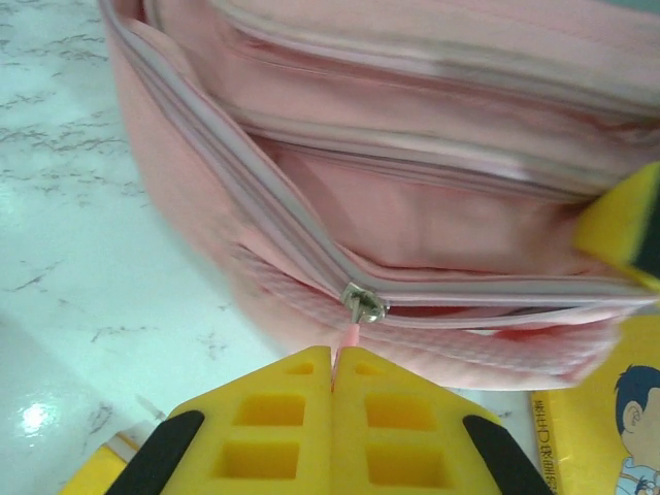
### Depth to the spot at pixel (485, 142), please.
14.9 centimetres

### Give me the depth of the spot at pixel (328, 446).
5.6 centimetres

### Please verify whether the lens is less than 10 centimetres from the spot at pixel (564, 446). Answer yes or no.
no

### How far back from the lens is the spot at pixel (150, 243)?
19.9 centimetres

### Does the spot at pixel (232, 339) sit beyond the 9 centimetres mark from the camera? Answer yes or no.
yes

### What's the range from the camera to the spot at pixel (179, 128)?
13.1 centimetres

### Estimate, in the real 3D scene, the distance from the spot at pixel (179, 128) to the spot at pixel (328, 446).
11.1 centimetres

